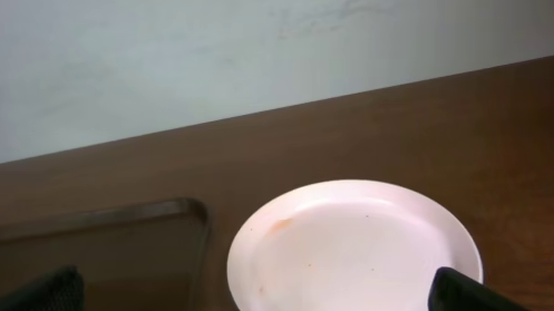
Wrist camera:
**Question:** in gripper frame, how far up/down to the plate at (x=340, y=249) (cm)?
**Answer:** Down 13.8 cm.

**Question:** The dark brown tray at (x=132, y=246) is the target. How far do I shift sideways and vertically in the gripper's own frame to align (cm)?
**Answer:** Left 13.3 cm and down 18.4 cm.

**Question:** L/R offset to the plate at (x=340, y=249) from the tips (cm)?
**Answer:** Right 7.4 cm.

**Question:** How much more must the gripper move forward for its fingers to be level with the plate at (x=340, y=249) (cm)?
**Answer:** Around 18.1 cm.

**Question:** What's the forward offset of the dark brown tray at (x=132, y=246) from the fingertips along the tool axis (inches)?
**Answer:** Around 9.4 in.

